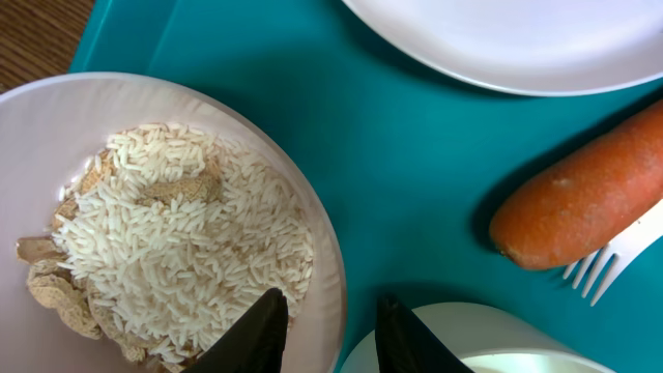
> If the camera were pointing due south, would the carrot seen at (583,200) be west or east of the rice seen at (182,260)?
1: west
2: east
1
> Which direction, right or left, do you sweep the fork seen at (643,232) to get it closer to the gripper, as the camera sees it?
1: left
2: right
1
> If someone named the wrong side of the rice seen at (182,260) for the fork seen at (643,232) from the camera's view, which side would a correction say: right or left?
1: right
2: left
1
> After a top-bottom mirror of this image, would the part of the plate seen at (521,47) sit in the left or right half?
1: right
2: left
1
> To bring the carrot seen at (583,200) and the gripper together by moving only the carrot seen at (583,200), which way should it go in the camera view: left or right?
1: right
2: left
2
